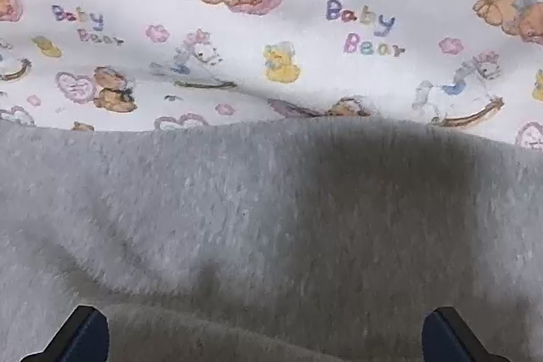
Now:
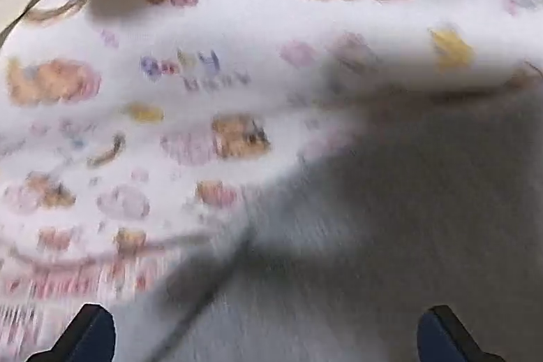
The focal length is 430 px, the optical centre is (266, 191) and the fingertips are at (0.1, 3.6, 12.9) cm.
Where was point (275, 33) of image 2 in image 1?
[146, 14]
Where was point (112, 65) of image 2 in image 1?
[32, 2]
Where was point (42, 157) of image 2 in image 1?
out of view
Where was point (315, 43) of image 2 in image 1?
[173, 30]
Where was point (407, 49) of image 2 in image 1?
[245, 56]
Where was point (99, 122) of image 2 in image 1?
[15, 44]
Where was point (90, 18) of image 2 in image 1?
out of view
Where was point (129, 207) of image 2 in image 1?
[21, 125]
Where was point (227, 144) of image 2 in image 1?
[103, 93]
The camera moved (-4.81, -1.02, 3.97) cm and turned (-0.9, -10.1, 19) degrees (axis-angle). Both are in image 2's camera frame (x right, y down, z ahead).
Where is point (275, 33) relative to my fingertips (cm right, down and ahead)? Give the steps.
In image 1: (146, 14)
Lens distortion: too large to triangulate
Estimated depth ≈ 14.3 cm
Right of the camera ≈ 0.3 cm
Down from the camera ≈ -5.5 cm
Offset = (right, down, depth) - fingertips = (0.3, -5.5, 14.3) - (0.1, 3.6, 12.9) = (0.2, -9.1, 1.4) cm
Would closing now pinch that exact spot? no
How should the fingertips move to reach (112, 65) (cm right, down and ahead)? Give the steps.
In image 1: (32, 2)
Lens distortion: too large to triangulate
Estimated depth ≈ 15.3 cm
Right of the camera ≈ -5.9 cm
Down from the camera ≈ -4.8 cm
Offset = (right, down, depth) - fingertips = (-5.9, -4.8, 15.3) - (0.1, 3.6, 12.9) = (-6.0, -8.4, 2.4) cm
Would closing now pinch that exact spot? no
